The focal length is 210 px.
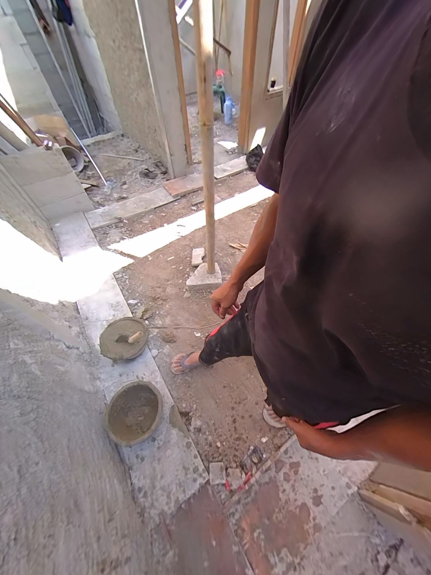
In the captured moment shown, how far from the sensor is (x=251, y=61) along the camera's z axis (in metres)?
1.85

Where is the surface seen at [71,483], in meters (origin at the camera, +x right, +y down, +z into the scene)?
(-0.453, 0.615, 0.644)

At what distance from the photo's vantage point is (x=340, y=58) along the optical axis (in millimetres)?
166

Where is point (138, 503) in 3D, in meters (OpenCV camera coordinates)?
(-0.345, 0.958, 0.910)

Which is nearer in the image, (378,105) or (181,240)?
(378,105)

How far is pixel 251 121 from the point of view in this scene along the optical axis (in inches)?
89.93

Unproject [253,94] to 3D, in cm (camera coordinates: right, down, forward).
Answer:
(38.3, -195.1, 207.9)

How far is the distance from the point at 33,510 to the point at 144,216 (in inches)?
82.86

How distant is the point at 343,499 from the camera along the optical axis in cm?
90.9

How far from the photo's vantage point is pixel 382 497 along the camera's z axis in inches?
31.14

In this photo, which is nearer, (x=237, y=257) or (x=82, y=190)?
(x=237, y=257)

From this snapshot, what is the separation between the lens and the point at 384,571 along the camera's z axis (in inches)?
32.55

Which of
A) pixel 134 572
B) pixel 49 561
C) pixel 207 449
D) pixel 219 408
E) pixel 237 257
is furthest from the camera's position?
pixel 237 257

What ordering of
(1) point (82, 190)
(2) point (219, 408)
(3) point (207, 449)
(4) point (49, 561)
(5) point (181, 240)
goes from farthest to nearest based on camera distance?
1. (1) point (82, 190)
2. (5) point (181, 240)
3. (2) point (219, 408)
4. (3) point (207, 449)
5. (4) point (49, 561)

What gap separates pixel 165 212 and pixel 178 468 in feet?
6.77

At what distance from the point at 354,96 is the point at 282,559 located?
1.41 m

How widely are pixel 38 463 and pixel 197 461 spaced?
0.66 m

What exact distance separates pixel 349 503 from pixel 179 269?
1.62 metres

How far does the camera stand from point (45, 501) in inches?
21.10

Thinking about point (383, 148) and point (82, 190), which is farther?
point (82, 190)

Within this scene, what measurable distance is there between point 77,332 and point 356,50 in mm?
1512

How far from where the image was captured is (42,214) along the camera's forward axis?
1894mm

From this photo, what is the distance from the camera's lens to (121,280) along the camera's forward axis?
1.63m
